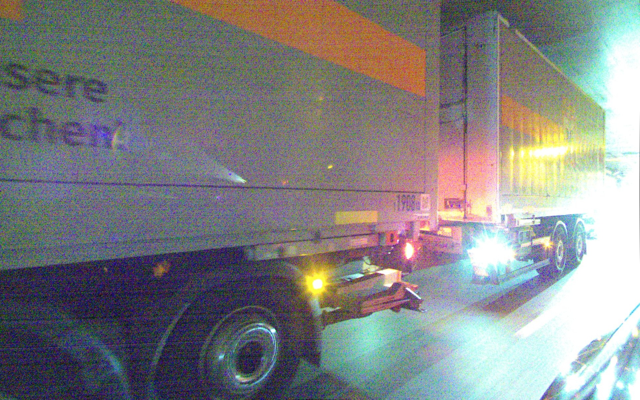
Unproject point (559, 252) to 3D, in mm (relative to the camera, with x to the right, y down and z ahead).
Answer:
(4784, 1053, 6485)

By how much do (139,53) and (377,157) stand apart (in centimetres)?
186

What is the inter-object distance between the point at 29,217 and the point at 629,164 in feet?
141

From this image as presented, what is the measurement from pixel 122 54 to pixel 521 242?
5591mm

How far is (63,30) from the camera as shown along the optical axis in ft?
4.53

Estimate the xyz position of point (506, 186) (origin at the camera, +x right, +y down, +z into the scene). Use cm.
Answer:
(261, -13, 454)

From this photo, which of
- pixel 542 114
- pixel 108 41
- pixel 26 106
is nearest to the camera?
pixel 26 106

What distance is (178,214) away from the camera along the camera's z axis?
65.6 inches

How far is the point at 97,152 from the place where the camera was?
1481 millimetres

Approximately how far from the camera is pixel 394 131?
116 inches

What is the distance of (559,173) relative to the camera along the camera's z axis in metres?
6.18

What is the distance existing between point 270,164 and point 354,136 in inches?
31.4

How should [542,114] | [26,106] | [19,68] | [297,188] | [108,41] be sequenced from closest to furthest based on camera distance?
[19,68]
[26,106]
[108,41]
[297,188]
[542,114]

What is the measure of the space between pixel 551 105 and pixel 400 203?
4579mm

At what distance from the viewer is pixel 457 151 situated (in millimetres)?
4849

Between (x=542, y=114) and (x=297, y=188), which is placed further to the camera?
(x=542, y=114)

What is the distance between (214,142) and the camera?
184cm

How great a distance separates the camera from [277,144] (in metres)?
2.12

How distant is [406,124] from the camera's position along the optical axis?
121 inches

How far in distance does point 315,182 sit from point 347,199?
0.36 metres

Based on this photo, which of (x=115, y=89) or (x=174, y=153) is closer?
(x=115, y=89)

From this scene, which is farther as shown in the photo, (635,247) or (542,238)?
(635,247)

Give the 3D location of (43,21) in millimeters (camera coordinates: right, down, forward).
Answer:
(-1111, -685, 1350)
